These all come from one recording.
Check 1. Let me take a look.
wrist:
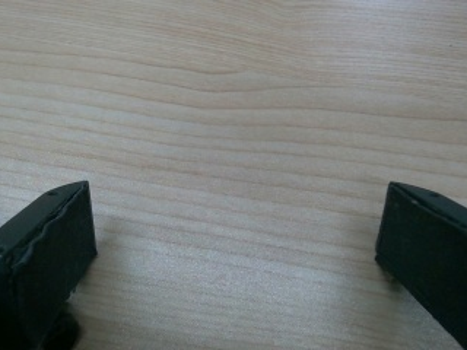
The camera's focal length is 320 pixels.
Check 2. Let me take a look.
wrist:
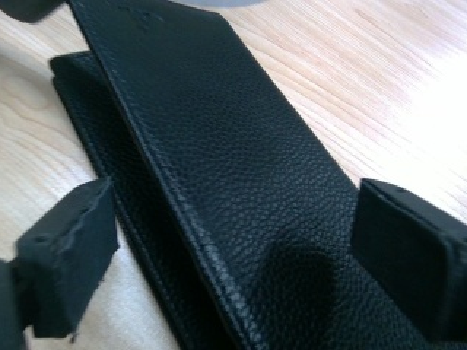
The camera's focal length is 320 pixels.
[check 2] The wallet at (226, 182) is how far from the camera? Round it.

9 cm

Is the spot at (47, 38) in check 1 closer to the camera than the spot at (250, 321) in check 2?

No

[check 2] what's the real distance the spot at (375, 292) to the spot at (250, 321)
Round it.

4 cm

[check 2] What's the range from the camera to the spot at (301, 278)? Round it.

9 cm

